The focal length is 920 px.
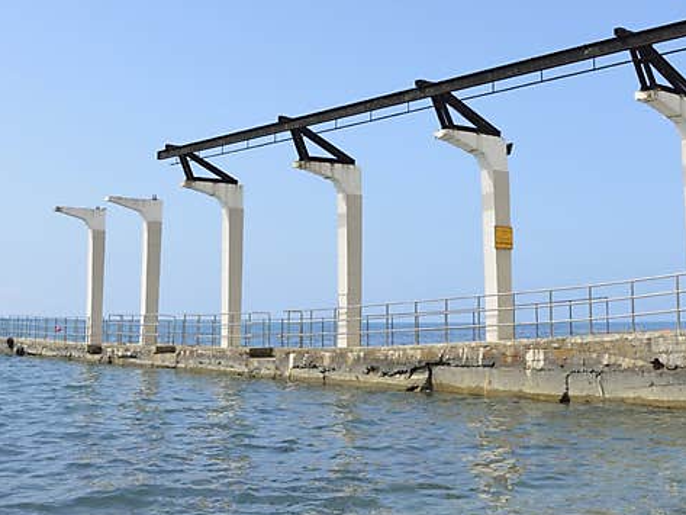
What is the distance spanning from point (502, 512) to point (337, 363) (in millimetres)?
16782

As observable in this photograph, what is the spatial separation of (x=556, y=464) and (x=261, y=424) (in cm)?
727

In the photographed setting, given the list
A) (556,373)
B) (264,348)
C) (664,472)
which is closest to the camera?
(664,472)

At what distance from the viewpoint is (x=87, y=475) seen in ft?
39.7

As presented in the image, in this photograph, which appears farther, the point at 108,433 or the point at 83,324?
the point at 83,324

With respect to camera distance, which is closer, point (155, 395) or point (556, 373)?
point (556, 373)

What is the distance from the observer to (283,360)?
28.1 m

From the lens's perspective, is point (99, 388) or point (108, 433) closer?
point (108, 433)

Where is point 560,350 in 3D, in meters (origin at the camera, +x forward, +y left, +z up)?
(19.15, -4.57, -1.94)

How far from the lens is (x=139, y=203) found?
3743 centimetres

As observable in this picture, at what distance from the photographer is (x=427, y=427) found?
642 inches

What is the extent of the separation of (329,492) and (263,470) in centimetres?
186

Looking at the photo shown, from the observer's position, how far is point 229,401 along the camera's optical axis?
22256 mm

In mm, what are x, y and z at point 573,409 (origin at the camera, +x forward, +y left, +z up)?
(17701, -4465, -2937)

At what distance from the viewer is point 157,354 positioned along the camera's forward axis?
114ft

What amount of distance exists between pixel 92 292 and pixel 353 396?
22054mm

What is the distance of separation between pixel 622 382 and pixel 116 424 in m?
9.79

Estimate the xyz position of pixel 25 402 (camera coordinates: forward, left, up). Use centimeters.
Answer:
(2287, 759, -345)

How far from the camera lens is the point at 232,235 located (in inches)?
1296

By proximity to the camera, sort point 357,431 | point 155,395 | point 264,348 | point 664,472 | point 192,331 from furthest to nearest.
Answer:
point 192,331 > point 264,348 > point 155,395 > point 357,431 > point 664,472

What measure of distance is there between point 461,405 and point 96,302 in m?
26.0

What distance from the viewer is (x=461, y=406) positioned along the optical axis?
1905 cm

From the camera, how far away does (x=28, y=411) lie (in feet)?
68.3
